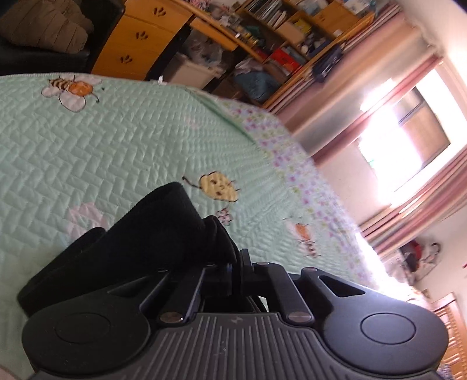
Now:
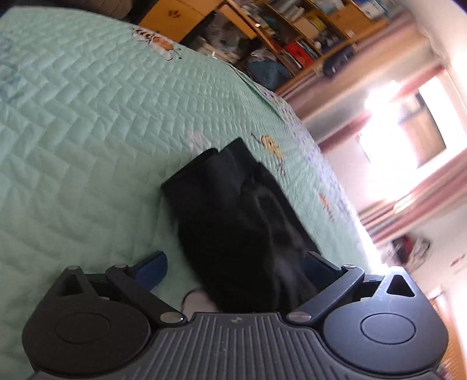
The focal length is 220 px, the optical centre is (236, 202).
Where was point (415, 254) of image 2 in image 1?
[424, 260]
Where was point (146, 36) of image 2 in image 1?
[63, 84]
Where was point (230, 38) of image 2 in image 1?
[212, 51]
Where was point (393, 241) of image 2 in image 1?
[401, 248]
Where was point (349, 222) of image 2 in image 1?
[344, 244]
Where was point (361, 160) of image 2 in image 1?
[362, 167]
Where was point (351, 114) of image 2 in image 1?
[347, 118]
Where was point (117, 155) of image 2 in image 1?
out of view
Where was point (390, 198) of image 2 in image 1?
[396, 203]
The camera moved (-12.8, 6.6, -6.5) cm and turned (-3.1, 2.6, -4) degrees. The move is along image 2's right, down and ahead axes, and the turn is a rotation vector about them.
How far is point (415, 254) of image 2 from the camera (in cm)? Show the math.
Match in image 1: (424, 260)
Lens distortion: too large to triangulate
Depth ~ 187.1 cm
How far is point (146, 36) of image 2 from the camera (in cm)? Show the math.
Match in image 1: (63, 84)
Lens distortion: too large to triangulate
Depth ~ 27.8 cm
